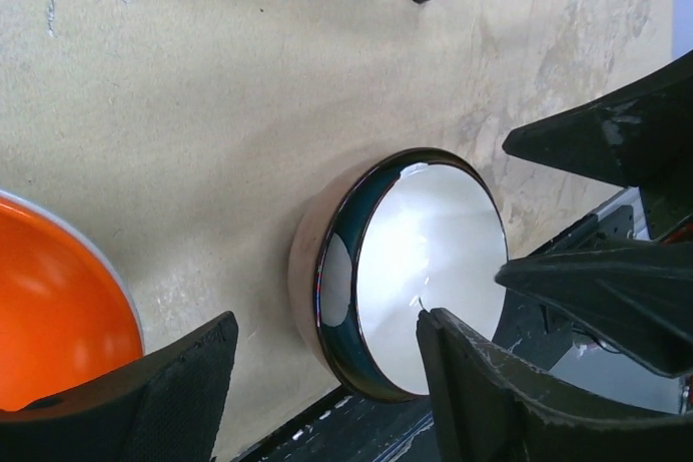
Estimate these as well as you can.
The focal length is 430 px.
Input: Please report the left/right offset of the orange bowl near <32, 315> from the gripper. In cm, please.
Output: left 9.5 cm
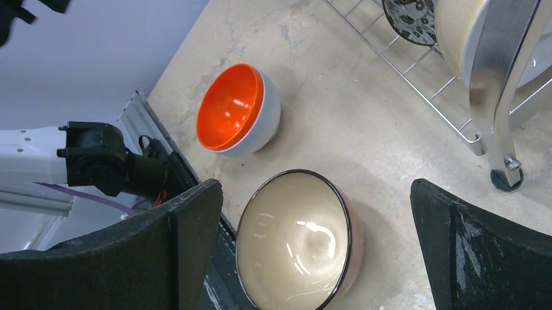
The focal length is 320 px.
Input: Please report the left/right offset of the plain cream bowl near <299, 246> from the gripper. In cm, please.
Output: left 2.0 cm
